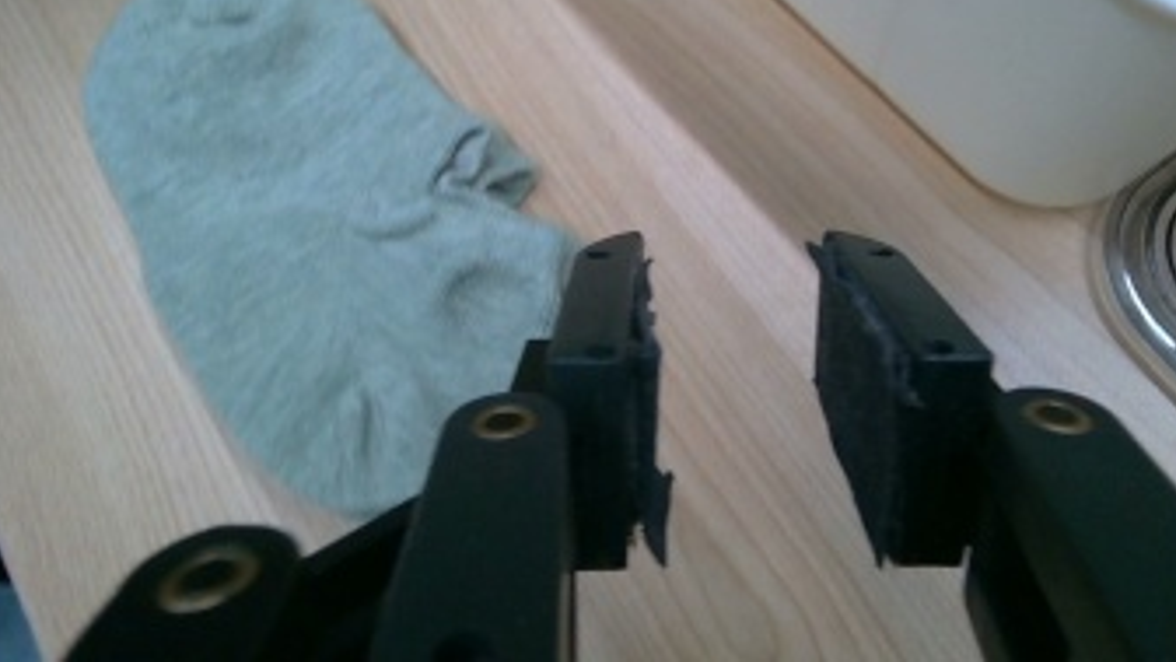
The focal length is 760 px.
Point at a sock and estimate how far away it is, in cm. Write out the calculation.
Pixel: (313, 257)
Opposite edges: (174, 350), (432, 78)
Size in pixels = √((432 - 174)² + (350 - 78)²) = 375 px
True size ≈ 8.9 cm
Depth = focal length · true size / size in pixels = 760 · 8.9 / 375 = 18.0 cm
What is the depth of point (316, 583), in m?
0.060
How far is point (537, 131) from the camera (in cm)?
19.2
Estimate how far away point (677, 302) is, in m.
0.174
